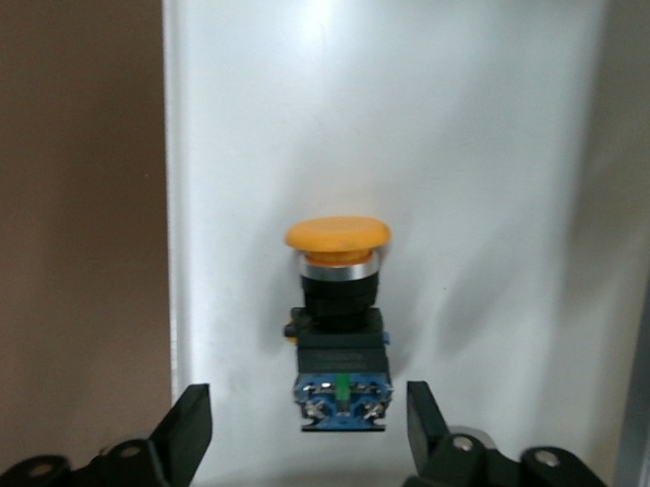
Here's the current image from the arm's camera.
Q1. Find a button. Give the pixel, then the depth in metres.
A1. (336, 306), 0.236 m

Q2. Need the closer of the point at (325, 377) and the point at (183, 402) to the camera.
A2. point at (183, 402)

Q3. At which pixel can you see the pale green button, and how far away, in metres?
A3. not in frame

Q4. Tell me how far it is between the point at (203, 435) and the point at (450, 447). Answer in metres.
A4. 0.086

